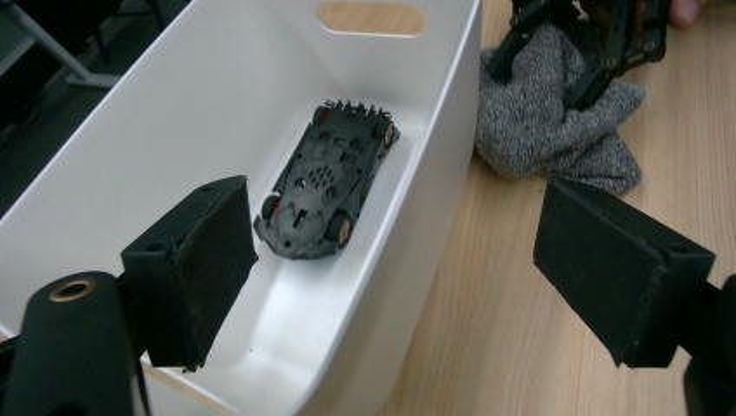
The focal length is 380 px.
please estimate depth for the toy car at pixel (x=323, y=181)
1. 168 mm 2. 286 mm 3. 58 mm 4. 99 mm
2. 286 mm

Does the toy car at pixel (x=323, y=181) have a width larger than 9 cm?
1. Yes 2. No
2. No

